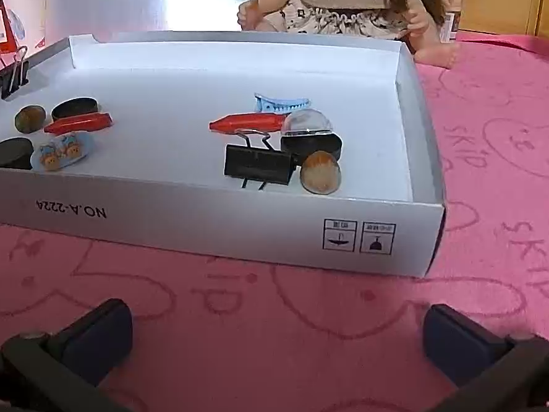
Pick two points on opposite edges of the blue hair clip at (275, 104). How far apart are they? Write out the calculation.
Real span ≈ 3.4 cm
Opposite edges: (256, 103), (309, 106)
Span in pixels = √((309 - 256)² + (106 - 103)²) = 53 px
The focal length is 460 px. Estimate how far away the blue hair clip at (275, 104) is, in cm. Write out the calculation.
Distance from the camera = focal length × real span / span in pixels = 460 × 3.4 / 53 = 29.5 cm
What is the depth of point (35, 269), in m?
0.177
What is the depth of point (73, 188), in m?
0.179
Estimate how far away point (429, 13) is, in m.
0.413
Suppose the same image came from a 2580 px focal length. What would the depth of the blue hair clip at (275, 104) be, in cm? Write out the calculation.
Distance from the camera = focal length × real span / span in pixels = 2580 × 3.4 / 53 = 165.5 cm
